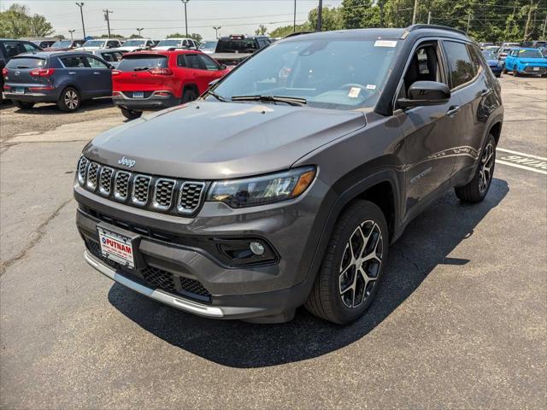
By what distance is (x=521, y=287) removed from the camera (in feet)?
11.1

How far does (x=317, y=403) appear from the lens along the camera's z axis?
2.29 meters

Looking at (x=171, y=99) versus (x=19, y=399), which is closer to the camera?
(x=19, y=399)

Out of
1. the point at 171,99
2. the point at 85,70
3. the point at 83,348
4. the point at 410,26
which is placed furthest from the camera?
the point at 85,70

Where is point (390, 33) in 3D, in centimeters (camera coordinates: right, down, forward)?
(90, -132, 349)

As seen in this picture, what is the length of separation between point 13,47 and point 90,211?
1439 cm

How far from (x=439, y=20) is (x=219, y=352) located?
88.0m

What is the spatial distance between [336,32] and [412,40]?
2.53ft

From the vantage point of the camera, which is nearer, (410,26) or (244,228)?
(244,228)

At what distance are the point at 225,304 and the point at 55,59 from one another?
1236 cm

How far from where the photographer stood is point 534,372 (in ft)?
8.14

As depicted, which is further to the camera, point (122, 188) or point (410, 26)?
point (410, 26)

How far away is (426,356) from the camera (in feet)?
8.60

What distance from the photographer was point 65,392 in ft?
7.89

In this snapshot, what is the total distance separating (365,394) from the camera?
235 cm

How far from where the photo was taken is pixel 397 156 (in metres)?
2.99

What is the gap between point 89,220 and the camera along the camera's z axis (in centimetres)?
274

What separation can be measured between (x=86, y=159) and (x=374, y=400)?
219 centimetres

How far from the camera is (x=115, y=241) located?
8.32ft

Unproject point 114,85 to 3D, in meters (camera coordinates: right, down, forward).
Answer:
(-3.73, -2.79, 10.57)

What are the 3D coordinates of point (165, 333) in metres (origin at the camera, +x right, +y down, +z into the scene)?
(-0.69, 0.82, 2.88)

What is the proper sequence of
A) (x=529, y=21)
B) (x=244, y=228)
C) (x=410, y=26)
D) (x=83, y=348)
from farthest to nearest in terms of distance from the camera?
(x=529, y=21), (x=410, y=26), (x=83, y=348), (x=244, y=228)

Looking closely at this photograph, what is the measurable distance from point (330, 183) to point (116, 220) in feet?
3.99
